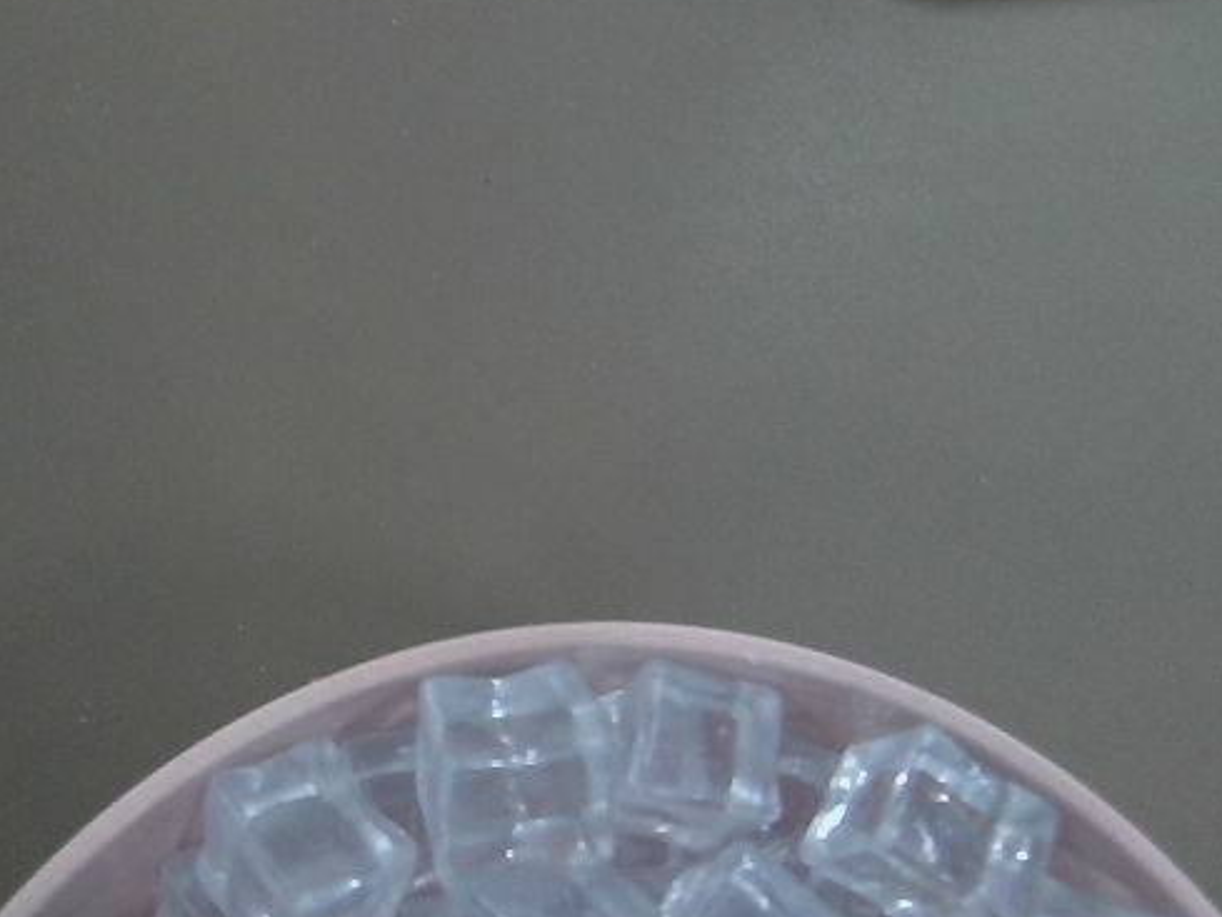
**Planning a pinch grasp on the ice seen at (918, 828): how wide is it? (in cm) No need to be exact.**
3

